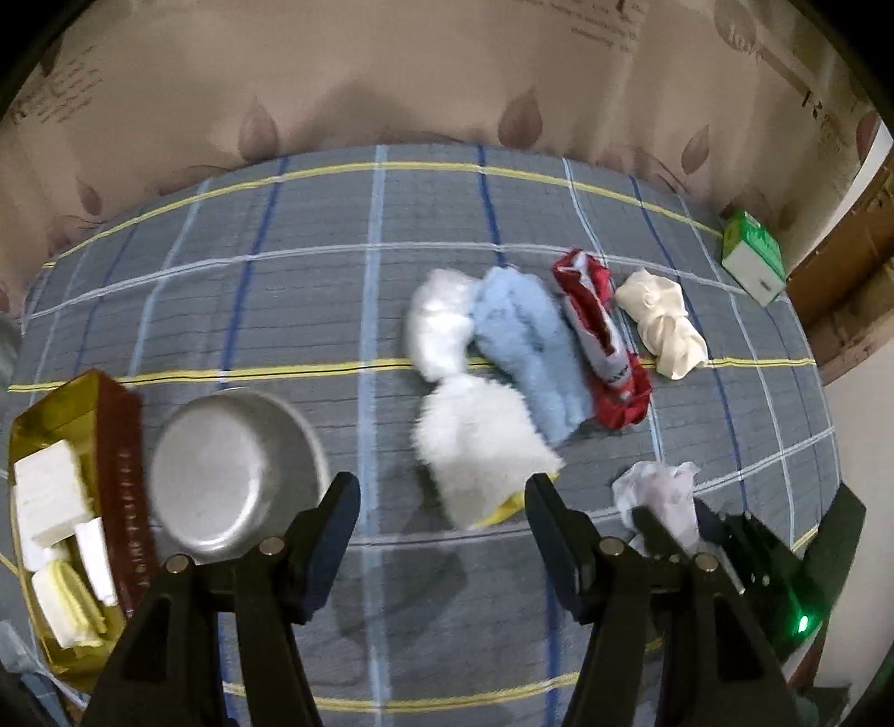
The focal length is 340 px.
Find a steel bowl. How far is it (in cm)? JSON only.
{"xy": [237, 460], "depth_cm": 15.0}
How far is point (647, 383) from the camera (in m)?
0.178
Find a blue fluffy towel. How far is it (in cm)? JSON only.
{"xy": [523, 334], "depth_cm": 20.5}
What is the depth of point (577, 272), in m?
0.190
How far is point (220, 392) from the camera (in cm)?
20.3
